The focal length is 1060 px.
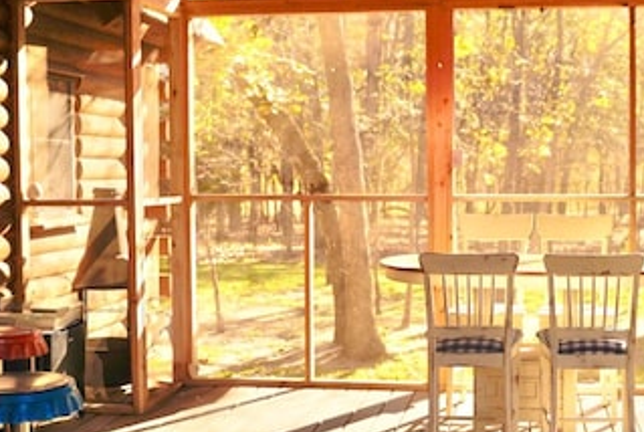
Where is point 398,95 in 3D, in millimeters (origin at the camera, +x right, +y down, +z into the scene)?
(608, -949, 8316)

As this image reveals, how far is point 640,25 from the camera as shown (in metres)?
7.48

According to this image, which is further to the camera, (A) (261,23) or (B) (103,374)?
(A) (261,23)

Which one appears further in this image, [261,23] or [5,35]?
[261,23]

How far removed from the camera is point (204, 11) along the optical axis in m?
6.86

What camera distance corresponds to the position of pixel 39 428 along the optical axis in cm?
583

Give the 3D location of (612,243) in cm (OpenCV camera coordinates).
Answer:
(200, 19, 715)

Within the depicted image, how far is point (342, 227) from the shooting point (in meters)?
8.50

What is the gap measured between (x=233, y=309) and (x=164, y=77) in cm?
216

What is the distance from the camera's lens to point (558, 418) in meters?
5.01

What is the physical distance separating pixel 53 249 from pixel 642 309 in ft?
15.6

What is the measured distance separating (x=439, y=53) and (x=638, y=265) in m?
2.37

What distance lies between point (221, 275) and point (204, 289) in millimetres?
169

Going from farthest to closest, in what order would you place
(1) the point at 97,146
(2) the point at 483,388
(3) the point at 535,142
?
1. (3) the point at 535,142
2. (1) the point at 97,146
3. (2) the point at 483,388

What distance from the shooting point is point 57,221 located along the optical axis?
21.7 ft

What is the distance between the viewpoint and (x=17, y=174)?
6263 millimetres

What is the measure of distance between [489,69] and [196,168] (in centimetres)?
246

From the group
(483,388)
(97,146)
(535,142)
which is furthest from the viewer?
(535,142)

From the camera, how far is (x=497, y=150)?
26.9ft

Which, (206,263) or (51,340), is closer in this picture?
(51,340)

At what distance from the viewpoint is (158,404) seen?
6.49 m

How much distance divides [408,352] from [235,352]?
1414 mm

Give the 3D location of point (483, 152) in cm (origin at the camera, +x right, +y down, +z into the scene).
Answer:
(127, -50, 823)
